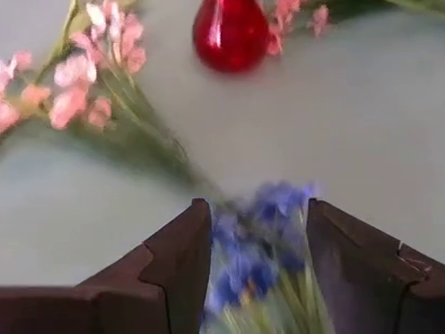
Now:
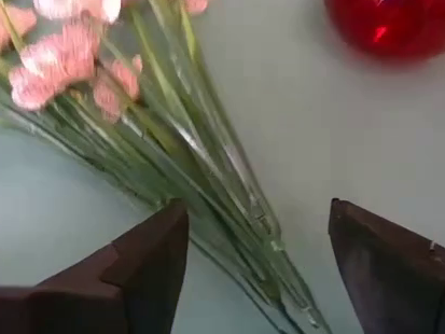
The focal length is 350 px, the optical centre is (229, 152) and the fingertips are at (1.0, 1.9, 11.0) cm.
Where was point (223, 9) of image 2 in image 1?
[149, 67]
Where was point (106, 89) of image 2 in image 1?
[94, 114]
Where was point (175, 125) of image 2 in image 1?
[133, 123]
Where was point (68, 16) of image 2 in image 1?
[71, 83]
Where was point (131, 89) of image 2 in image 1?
[108, 112]
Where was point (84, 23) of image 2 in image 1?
[79, 84]
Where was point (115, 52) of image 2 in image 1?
[98, 96]
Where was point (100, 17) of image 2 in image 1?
[87, 80]
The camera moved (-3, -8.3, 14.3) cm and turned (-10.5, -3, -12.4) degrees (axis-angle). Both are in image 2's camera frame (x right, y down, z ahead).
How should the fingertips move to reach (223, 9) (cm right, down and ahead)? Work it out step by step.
Match in image 1: (149, 67)
Lens distortion: small
Without the rotation = (149, 67) rotated by (10.5, 3, 12.4) degrees = (192, -18)
Parallax in x = 192 - 223 = -31 px
Pixels from centre = 192 - 229 = -37 px
Depth = (focal length * move right - pixels from centre * move ahead) / parallax = (350 * (-3) - (-37) * 14.3) / (-31) = (-1050 - (-529.1)) / (-31) = -520.9 / (-31) = 16.8 cm
Right of the camera = (x - centre x) * depth / focal length = (223 - 229) * 16.8 / 350 = -0.3 cm
Down from the camera = (y - centre y) * depth / focal length = (9 - 152) * 16.8 / 350 = -6.9 cm
Offset = (right, down, depth) - fingertips = (-0.3, -6.9, 16.8) - (1.0, 1.9, 11.0) = (-1.3, -8.8, 5.8) cm
If I closed now, would that point be between the fingertips? no
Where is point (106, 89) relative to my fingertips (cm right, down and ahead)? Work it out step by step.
Match in image 1: (94, 114)
Lens distortion: small
Without the rotation = (94, 114) rotated by (10.5, 3, 12.4) degrees = (128, 21)
Parallax in y = 21 - 89 = -68 px
Pixels from centre = 21 - 152 = -131 px
Depth = (focal length * move down - pixels from centre * move ahead) / parallax = (350 * (-8.3) - (-131) * 14.3) / (-68) = (-2905 - (-1873.3)) / (-68) = -1031.7 / (-68) = 15.2 cm
Right of the camera = (x - centre x) * depth / focal length = (106 - 229) * 15.2 / 350 = -5.3 cm
Down from the camera = (y - centre y) * depth / focal length = (89 - 152) * 15.2 / 350 = -2.7 cm
Offset = (right, down, depth) - fingertips = (-5.3, -2.7, 15.2) - (1.0, 1.9, 11.0) = (-6.3, -4.6, 4.2) cm
If I closed now, would that point be between the fingertips? no
